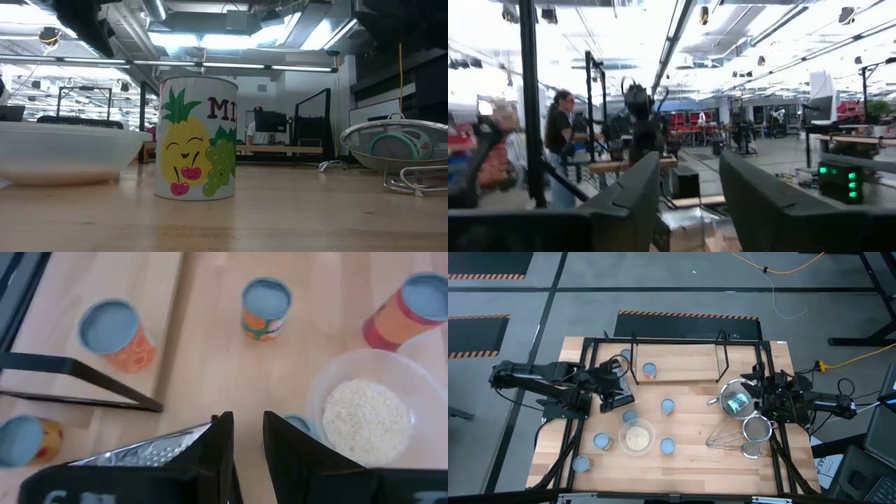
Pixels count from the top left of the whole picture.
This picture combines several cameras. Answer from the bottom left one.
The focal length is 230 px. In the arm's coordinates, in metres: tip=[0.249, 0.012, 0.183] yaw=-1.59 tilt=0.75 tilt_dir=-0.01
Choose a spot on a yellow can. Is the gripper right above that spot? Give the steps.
Yellow can: at (24, 439)
Going straight down, the gripper lands at: (236, 455)
Gap right in the image ~ -0.256 m
Gap up in the image ~ 0.015 m
Image right, in the arm's axes = (cos(yaw), sin(yaw)) = (cos(-1.59), sin(-1.59)) = (-0.019, -1.000)
Image up, in the arm's axes = (-sin(yaw), cos(yaw)) = (1.000, -0.019)
Move = gap right * image right + gap up * image up = -0.256 * (-0.019, -1.000) + 0.015 * (1.000, -0.019) = (0.020, 0.256) m
Goal = tip + move = (0.249, 0.012) + (0.020, 0.256) = (0.269, 0.268) m
Length of the move = sqrt(0.020**2 + 0.256**2) = 0.257 m
Lined up (within 0.02 m)? 0.257 >= 0.02, so no
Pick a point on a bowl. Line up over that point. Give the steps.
Bowl: at (371, 420)
Going straight down, the gripper lands at: (236, 455)
Gap right in the image ~ 0.169 m
Gap up in the image ~ 0.039 m
Image right, in the arm's axes = (cos(yaw), sin(yaw)) = (cos(-1.59), sin(-1.59)) = (-0.019, -1.000)
Image up, in the arm's axes = (-sin(yaw), cos(yaw)) = (1.000, -0.019)
Move = gap right * image right + gap up * image up = 0.169 * (-0.019, -1.000) + 0.039 * (1.000, -0.019) = (0.036, -0.170) m
Goal = tip + move = (0.249, 0.012) + (0.036, -0.170) = (0.285, -0.158) m
Length of the move = sqrt(0.036**2 + (-0.170)**2) = 0.174 m
Lined up before the move (within 0.02 m)? 0.174 >= 0.02, so no
